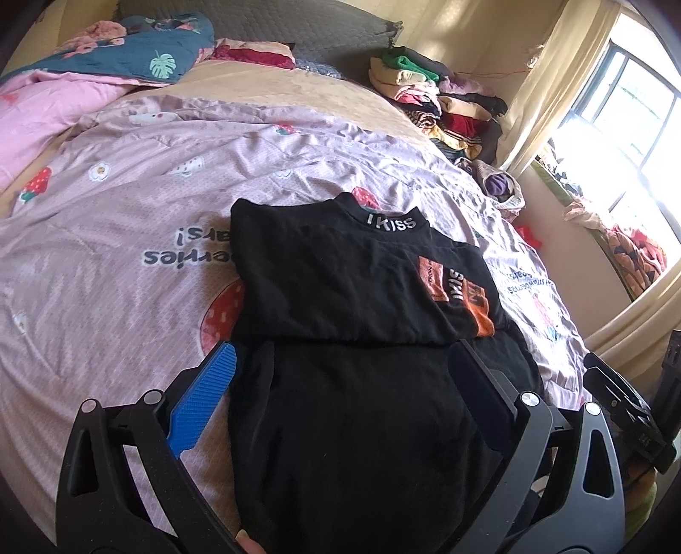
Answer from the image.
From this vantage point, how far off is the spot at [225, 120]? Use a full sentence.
In camera coordinates, the spot at [225, 120] has a depth of 42.0 centimetres.
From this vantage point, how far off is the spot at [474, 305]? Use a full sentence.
In camera coordinates, the spot at [474, 305] has a depth of 32.8 centimetres.
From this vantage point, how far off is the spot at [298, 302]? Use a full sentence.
In camera coordinates, the spot at [298, 302] has a depth of 22.3 centimetres.
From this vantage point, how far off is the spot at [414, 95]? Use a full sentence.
In camera coordinates, the spot at [414, 95] has a depth of 132.1 centimetres.
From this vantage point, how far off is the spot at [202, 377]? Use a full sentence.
In camera coordinates, the spot at [202, 377] has a depth of 7.9 centimetres.
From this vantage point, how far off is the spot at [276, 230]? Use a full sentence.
In camera coordinates, the spot at [276, 230] has a depth of 26.2 centimetres.
